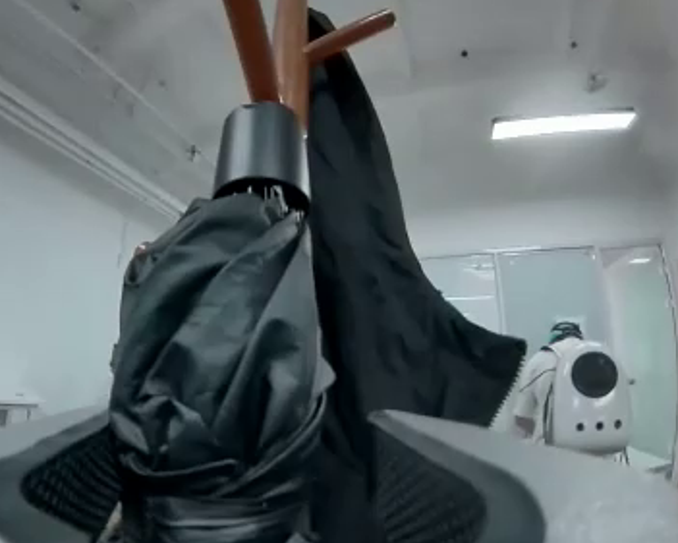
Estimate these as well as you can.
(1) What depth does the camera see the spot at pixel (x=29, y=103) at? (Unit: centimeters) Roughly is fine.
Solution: Its depth is about 111 centimeters.
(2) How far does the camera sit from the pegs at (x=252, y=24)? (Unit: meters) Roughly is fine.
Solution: Close to 0.11 meters.
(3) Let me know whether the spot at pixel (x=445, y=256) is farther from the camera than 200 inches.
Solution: no
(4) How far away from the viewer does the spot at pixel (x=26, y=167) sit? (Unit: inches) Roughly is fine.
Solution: Somewhere near 56 inches.
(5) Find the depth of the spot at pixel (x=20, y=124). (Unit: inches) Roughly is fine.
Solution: Its depth is about 45 inches.
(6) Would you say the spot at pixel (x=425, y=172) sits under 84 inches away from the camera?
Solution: no
